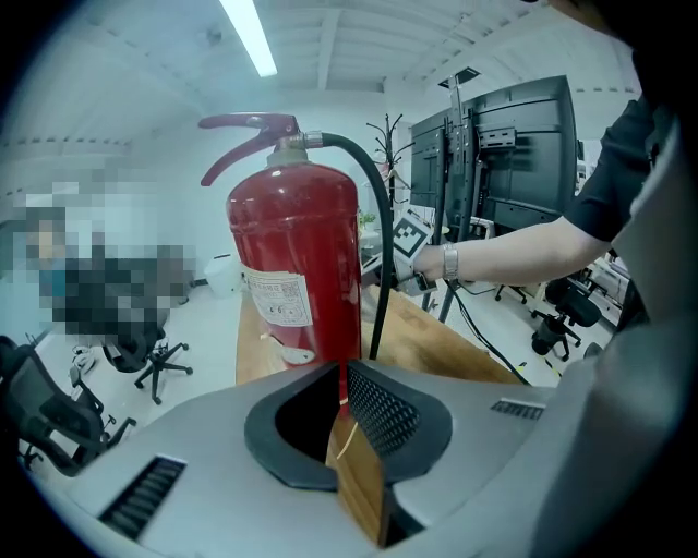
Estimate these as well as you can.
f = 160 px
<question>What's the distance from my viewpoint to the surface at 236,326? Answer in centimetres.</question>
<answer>156.6</answer>
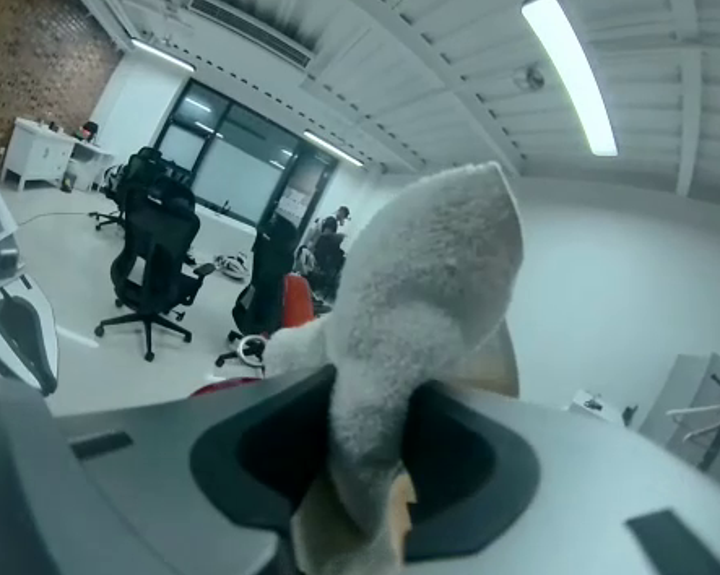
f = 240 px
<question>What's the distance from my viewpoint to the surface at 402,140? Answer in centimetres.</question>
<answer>330.3</answer>
